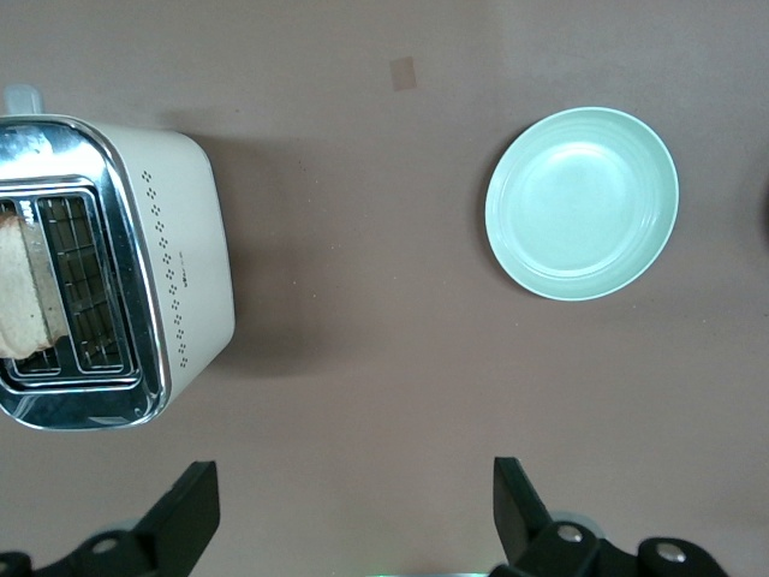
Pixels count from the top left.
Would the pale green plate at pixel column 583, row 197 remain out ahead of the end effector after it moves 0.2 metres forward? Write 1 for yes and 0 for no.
1

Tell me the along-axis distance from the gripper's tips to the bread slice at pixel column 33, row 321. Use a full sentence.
To be level with the bread slice at pixel column 33, row 321, the gripper must still advance 0.18 metres.

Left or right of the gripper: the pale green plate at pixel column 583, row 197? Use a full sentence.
The lateral correction needed for the pale green plate at pixel column 583, row 197 is to the right.

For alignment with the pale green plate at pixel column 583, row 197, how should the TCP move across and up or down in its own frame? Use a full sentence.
The alignment correction needed for the pale green plate at pixel column 583, row 197 in the gripper frame is 0.22 metres to the right and 0.13 metres up.

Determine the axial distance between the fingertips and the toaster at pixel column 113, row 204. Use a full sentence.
In the pointing direction, the distance still to close between the jaws and the toaster at pixel column 113, row 204 is 0.18 metres.

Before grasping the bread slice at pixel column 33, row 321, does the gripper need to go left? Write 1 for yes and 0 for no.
1

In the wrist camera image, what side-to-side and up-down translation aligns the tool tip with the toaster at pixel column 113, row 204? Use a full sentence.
The planar move that aligns the end effector with the toaster at pixel column 113, row 204 is 0.19 metres to the left and 0.11 metres up.

